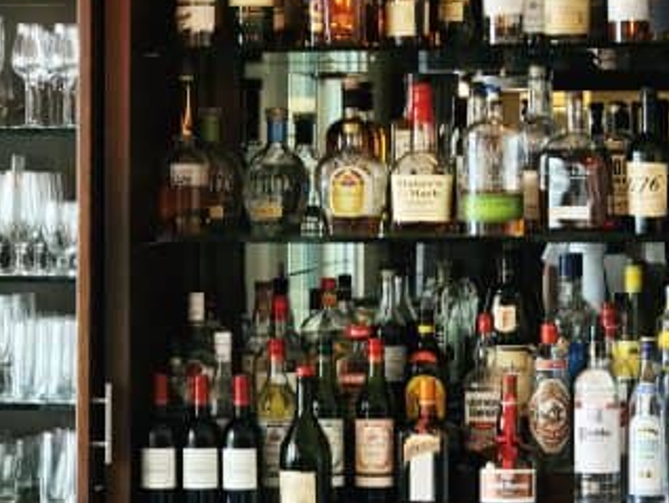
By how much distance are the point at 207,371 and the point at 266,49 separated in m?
0.63

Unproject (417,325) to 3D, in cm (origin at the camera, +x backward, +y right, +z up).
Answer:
(-360, 16, -15)

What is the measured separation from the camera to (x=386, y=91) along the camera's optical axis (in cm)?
365

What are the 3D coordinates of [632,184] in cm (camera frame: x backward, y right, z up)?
(-340, 56, 13)

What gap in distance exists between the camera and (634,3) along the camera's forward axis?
3.40 metres

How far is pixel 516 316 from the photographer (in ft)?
11.6

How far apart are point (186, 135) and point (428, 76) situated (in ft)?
1.63

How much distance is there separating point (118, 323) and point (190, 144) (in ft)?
1.31

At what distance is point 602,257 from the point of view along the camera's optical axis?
11.8 ft

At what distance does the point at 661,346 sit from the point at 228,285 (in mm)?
886

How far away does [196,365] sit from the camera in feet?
11.7

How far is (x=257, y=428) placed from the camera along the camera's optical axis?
11.4ft

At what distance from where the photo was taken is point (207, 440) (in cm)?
343

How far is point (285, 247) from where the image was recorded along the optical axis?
365cm

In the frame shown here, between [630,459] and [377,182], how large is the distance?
0.72 meters

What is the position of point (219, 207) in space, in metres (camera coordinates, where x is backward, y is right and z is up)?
(-3.62, -0.23, 0.09)

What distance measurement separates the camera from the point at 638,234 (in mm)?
3374

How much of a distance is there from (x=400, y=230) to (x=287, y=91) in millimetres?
417
